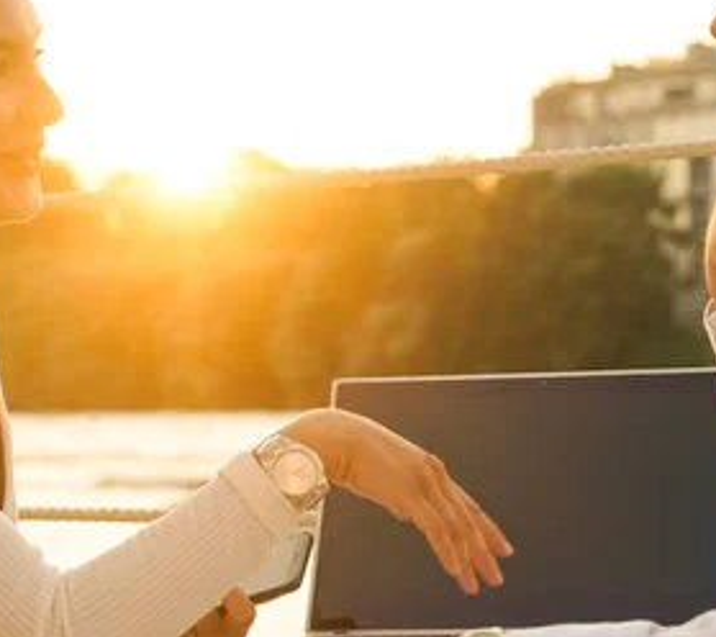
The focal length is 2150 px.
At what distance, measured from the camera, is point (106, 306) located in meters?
37.8

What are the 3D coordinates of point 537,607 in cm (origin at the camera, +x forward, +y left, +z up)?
(212, -18, -28)

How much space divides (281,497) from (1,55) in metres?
0.54

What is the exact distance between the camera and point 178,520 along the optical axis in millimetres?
1697

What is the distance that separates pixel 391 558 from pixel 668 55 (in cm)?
4681

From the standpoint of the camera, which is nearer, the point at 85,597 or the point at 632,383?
the point at 85,597

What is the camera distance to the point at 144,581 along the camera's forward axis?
1683mm

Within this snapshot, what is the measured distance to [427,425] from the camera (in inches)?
87.5

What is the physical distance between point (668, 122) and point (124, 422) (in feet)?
46.4

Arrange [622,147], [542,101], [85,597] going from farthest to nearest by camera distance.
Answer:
1. [542,101]
2. [622,147]
3. [85,597]

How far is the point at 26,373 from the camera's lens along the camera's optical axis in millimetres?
34887

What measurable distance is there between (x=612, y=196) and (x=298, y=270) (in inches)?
286

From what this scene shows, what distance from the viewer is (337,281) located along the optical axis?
145 ft

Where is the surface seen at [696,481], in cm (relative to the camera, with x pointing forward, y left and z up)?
(209, -33, -16)

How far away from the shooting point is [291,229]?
162 ft

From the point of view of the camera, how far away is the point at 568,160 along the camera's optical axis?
9.47ft

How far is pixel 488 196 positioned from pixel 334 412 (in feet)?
161

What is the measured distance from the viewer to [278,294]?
4337cm

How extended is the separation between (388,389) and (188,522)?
22.8 inches

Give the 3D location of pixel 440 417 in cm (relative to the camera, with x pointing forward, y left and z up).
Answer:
(222, -8, -10)

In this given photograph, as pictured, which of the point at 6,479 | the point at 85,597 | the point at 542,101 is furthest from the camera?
the point at 542,101

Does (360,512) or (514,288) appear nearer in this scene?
(360,512)

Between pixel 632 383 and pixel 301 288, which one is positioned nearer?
pixel 632 383
